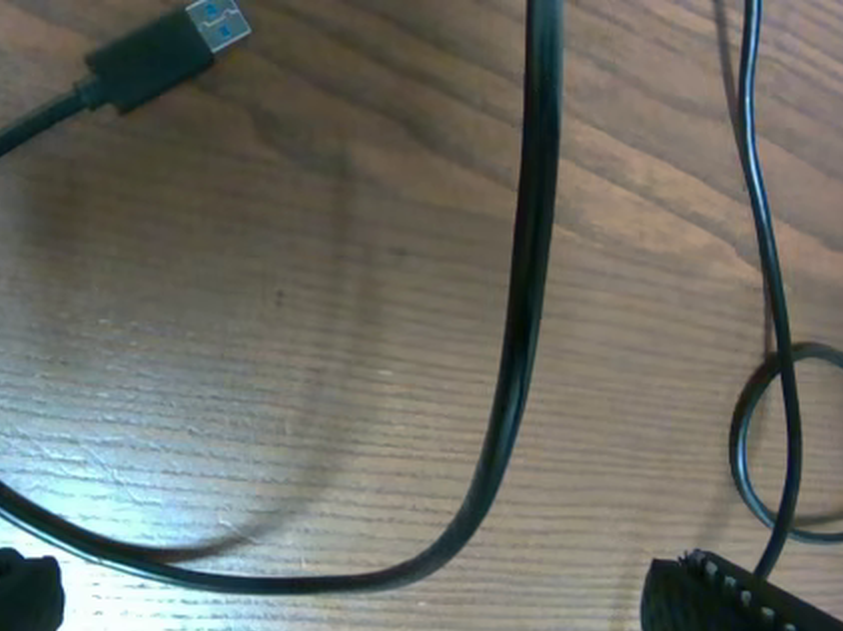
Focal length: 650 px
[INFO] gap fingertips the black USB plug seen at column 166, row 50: 13.4 centimeters
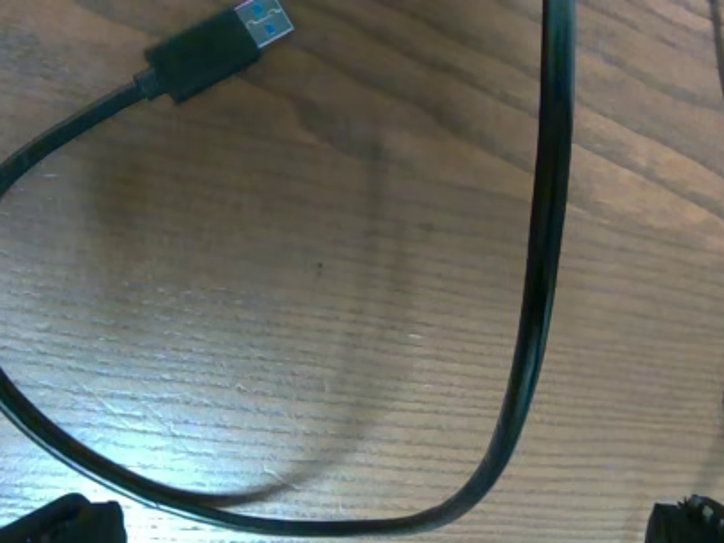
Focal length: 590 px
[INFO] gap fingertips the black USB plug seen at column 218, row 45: 13.5 centimeters
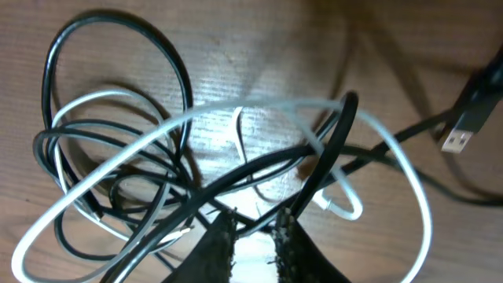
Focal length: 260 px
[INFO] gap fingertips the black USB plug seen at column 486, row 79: 13.6 centimeters
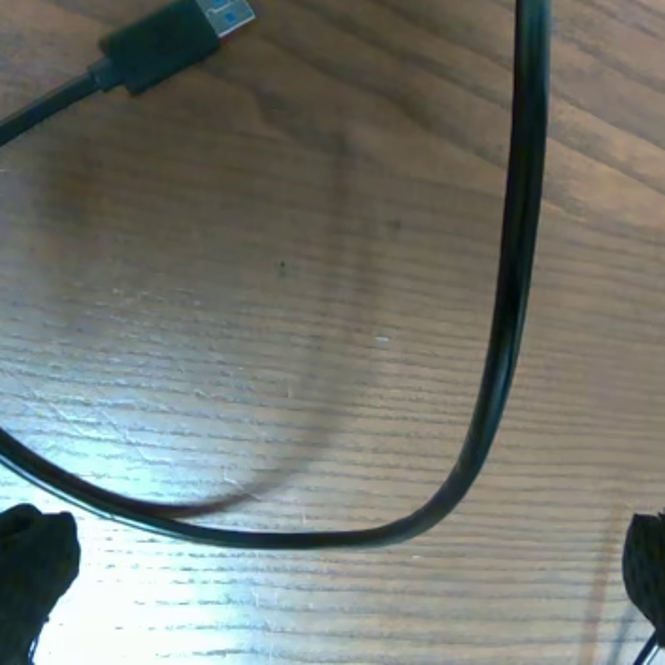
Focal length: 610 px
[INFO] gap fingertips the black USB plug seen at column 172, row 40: 13.4 centimeters
